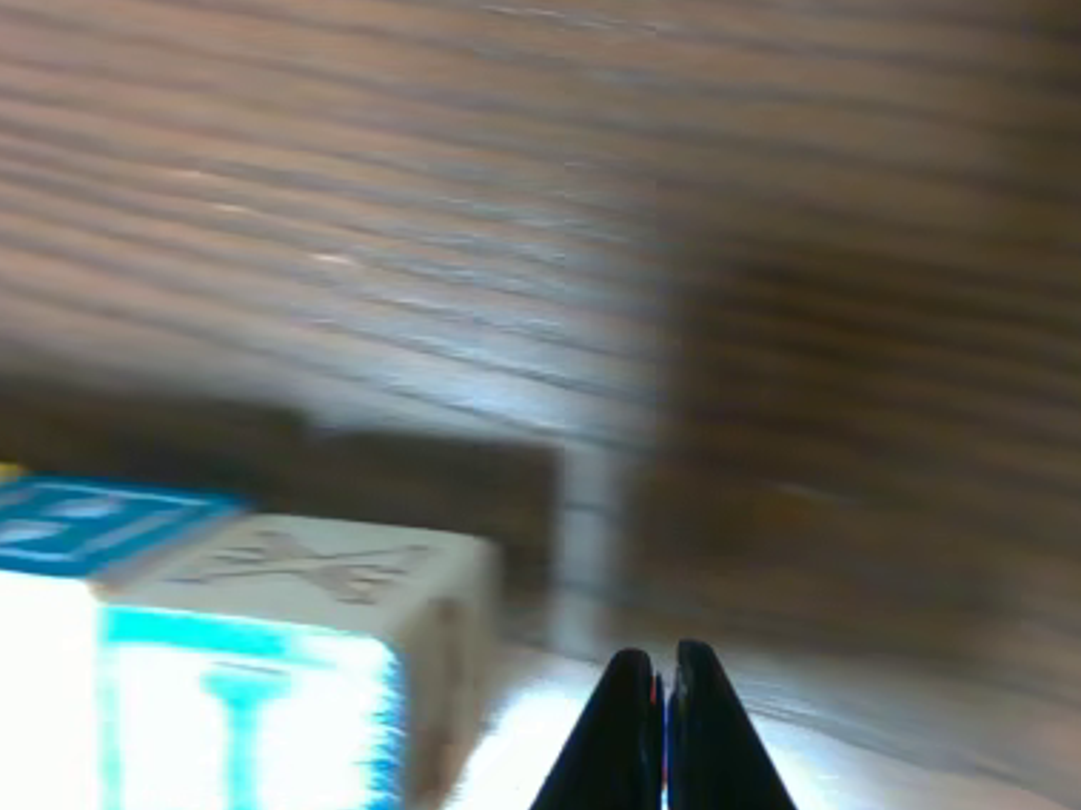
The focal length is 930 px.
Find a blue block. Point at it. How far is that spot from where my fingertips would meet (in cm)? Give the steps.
Where the fingertips would meet: pixel (645, 726), depth ≈ 9.5 cm
Blue block: pixel (246, 703), depth ≈ 8.2 cm
Ahead = object depth - fingertip depth = 8.2 - 9.5 = -1.3 cm
Right of the fingertips ≈ -3.6 cm
Down from the fingertips ≈ -0.7 cm
Total distance = √(ahead² + right² + down²) = √((-1.3)² + (-3.6)² + (-0.7)²) = 3.9 cm
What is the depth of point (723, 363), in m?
0.10
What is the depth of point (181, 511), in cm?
10.5
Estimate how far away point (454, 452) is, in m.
0.11
